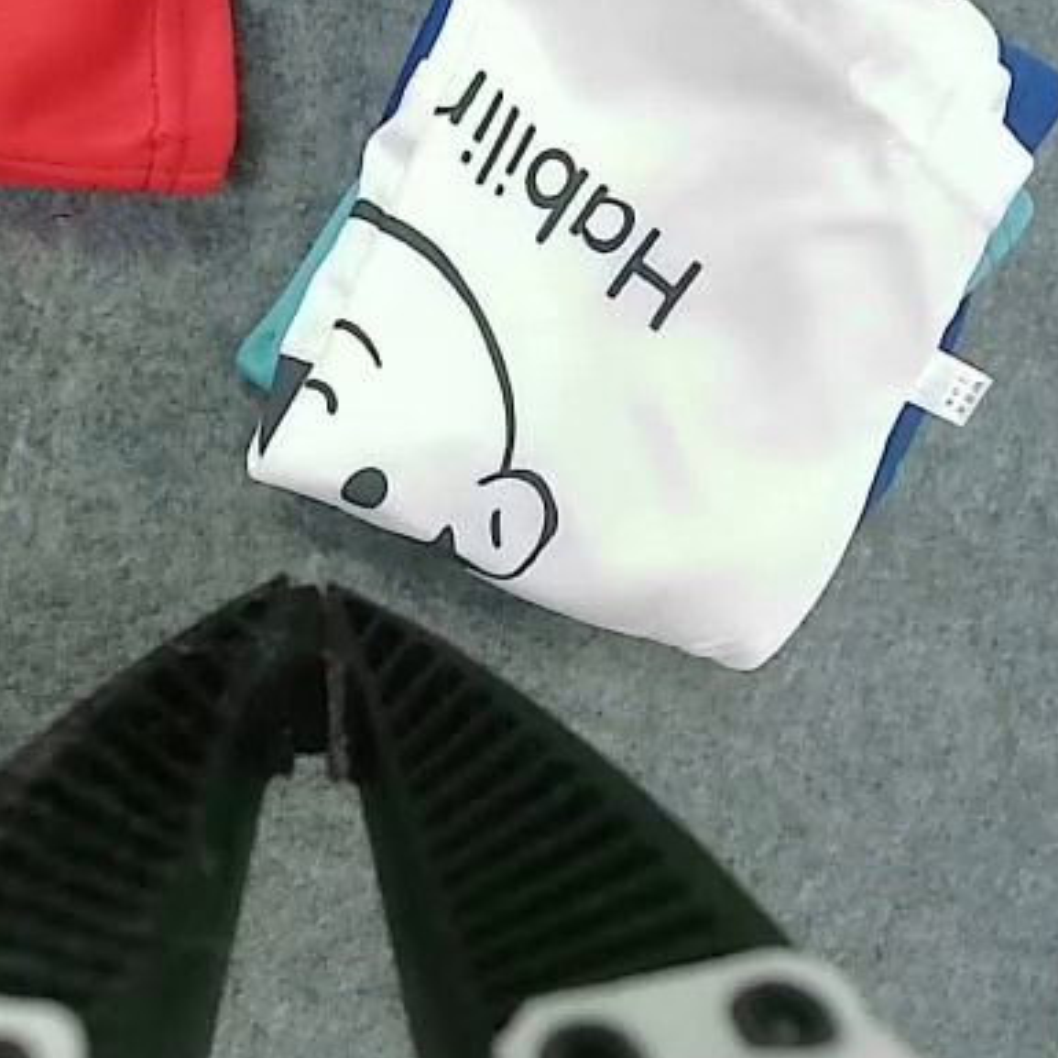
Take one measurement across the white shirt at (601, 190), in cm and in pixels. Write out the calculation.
Actual span ≈ 15.9 cm
Edge pixels: (397, 84), (980, 387)
Span in the image = sqrt((980 - 397)^2 + (387 - 84)^2) = 657 px
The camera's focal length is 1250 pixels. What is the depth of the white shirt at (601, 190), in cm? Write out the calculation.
Depth = focal length * actual span / span in the image = 1250 * 15.9 / 657 = 30.3 cm
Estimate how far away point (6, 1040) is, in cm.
7.3
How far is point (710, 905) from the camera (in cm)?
9.0
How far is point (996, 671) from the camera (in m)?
0.419
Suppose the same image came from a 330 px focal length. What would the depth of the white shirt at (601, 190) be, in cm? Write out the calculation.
Depth = focal length * actual span / span in the image = 330 * 15.9 / 657 = 8.0 cm
